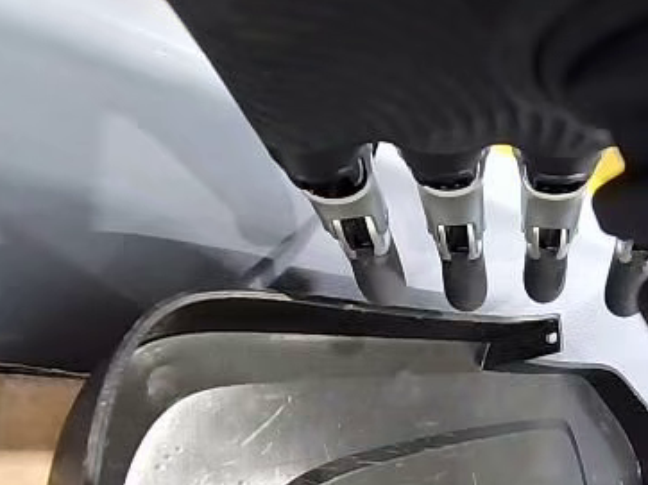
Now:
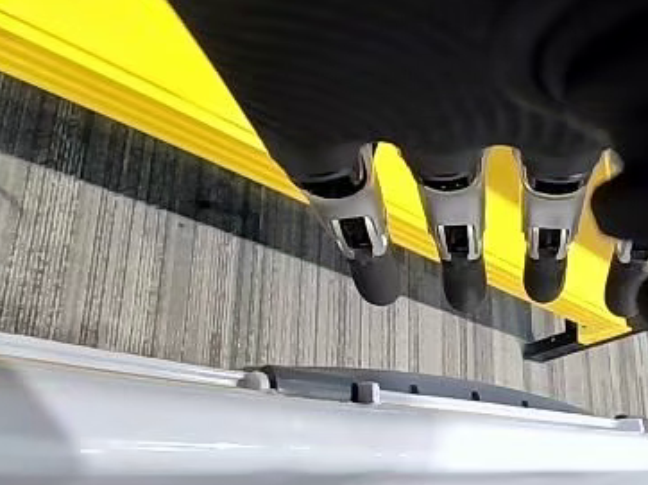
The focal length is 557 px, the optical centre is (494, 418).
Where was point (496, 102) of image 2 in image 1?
on the gripper
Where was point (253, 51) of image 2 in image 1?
on the gripper
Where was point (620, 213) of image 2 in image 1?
on the gripper
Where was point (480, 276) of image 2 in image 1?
on the gripper
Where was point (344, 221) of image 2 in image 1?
on the gripper
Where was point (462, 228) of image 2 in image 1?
on the gripper
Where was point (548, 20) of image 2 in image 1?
on the gripper
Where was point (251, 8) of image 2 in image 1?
on the gripper
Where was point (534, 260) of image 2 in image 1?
on the gripper
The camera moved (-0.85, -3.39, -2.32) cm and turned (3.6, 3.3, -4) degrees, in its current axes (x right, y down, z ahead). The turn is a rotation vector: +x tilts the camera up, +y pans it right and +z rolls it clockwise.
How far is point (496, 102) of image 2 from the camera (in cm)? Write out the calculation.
Same point in image 1: it moves with the camera, so can't triangulate
Depth by eye: about 6.8 cm
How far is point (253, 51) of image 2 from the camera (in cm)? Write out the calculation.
Same point in image 1: it moves with the camera, so can't triangulate
Depth by eye: about 6.8 cm
